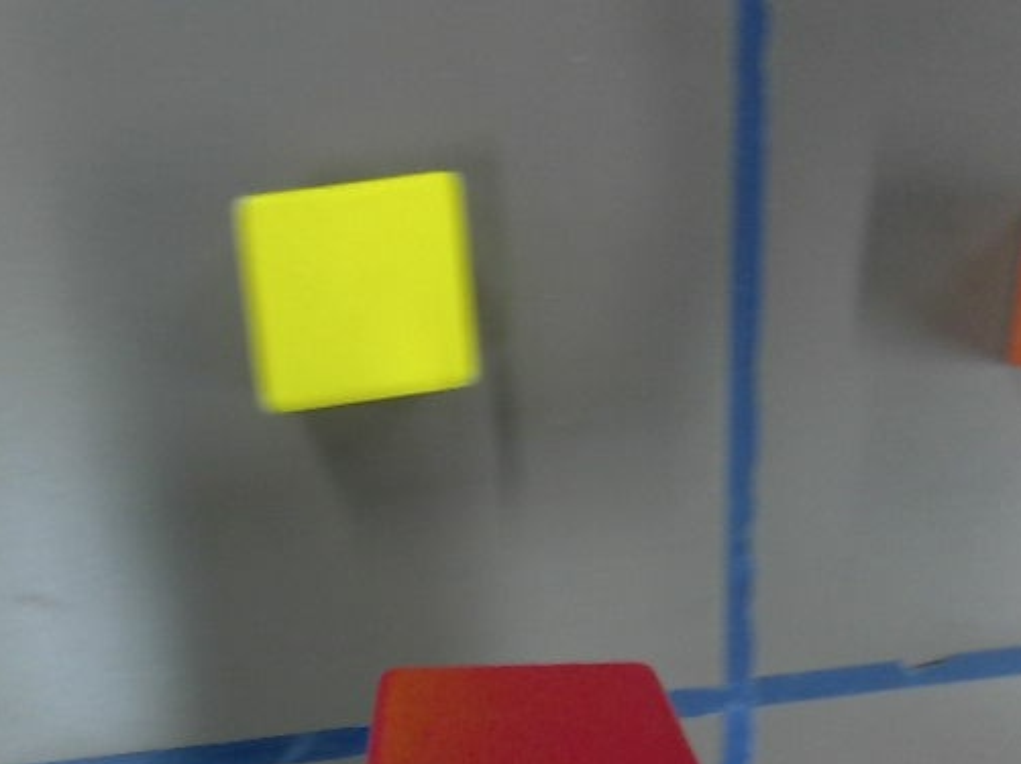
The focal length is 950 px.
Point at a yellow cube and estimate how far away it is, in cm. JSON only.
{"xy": [357, 276], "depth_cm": 23.4}
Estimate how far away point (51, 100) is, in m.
0.260
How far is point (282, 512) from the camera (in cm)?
29.2
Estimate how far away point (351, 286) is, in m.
0.234
